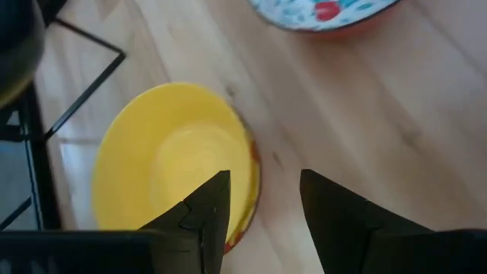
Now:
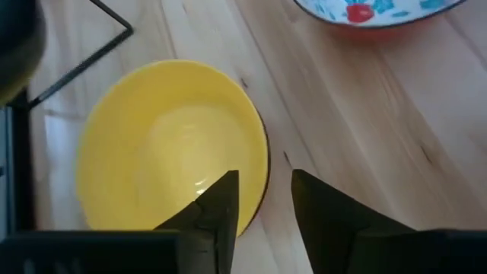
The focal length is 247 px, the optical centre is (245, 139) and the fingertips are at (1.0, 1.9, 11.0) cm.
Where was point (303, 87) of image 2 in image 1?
[284, 89]
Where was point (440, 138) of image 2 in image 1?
[417, 119]
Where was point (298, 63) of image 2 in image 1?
[277, 65]
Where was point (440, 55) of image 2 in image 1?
[409, 40]
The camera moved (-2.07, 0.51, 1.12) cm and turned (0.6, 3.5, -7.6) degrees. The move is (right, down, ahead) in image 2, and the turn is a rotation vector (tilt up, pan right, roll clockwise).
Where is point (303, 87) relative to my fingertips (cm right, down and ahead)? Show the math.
Match in image 1: (284, 89)
Lens distortion: small
Corrected for the turn = (284, 89) rotated by (-0.6, -3.5, 7.6) degrees = (275, 97)
Disparity in x = 275 - 303 = -28 px
Pixels from centre = 275 - 245 = 30 px
Depth = (focal length × move right - pixels from centre × move ahead) / disparity = (247 × (-2.07) - 30 × 1.12) / (-28) = (-511.29 - 33.6) / (-28) = -544.89 / (-28) = 19.5 cm
Right of the camera = (x - centre x) × depth / focal length = (303 - 245) × 19.5 / 247 = 4.6 cm
Down from the camera = (y - centre y) × depth / focal length = (87 - 139) × 19.5 / 247 = -4.1 cm
Offset = (right, down, depth) - fingertips = (4.6, -4.1, 19.5) - (1.0, 1.9, 11.0) = (3.6, -6.0, 8.5) cm
If I closed now, would that point be between the fingertips? no
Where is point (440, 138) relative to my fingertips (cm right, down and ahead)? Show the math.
Match in image 1: (417, 119)
Lens distortion: small
Corrected for the turn = (417, 119) rotated by (-0.6, -3.5, 7.6) degrees = (396, 143)
Disparity in x = 396 - 440 = -44 px
Pixels from centre = 396 - 245 = 151 px
Depth = (focal length × move right - pixels from centre × move ahead) / disparity = (247 × (-2.07) - 151 × 1.12) / (-44) = (-511.29 - 169.12) / (-44) = -680.41 / (-44) = 15.5 cm
Right of the camera ≈ 12.5 cm
Down from the camera ≈ 0.0 cm
Offset = (right, down, depth) - fingertips = (12.5, 0.0, 15.5) - (1.0, 1.9, 11.0) = (11.5, -1.9, 4.5) cm
If I closed now, would that point be between the fingertips? no
